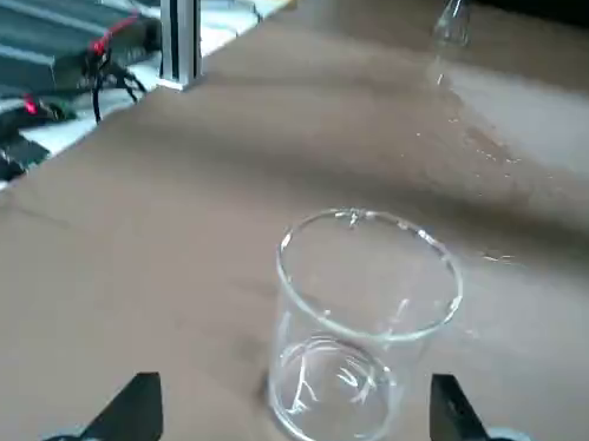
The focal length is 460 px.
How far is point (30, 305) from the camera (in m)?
0.32
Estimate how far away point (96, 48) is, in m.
0.58
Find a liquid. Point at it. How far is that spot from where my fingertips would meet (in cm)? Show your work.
Where the fingertips would meet: at (298, 380), depth: about 15.6 cm
Liquid: at (329, 389), depth: about 28.3 cm
Ahead = object depth - fingertip depth = 28.3 - 15.6 = 12.7 cm
Right of the fingertips: about 1.2 cm
Down from the fingertips: about 4.7 cm
Distance = sqrt(ahead^2 + right^2 + down^2) = sqrt(12.7^2 + 1.2^2 + 4.7^2) = 13.6 cm
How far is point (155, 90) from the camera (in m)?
0.62
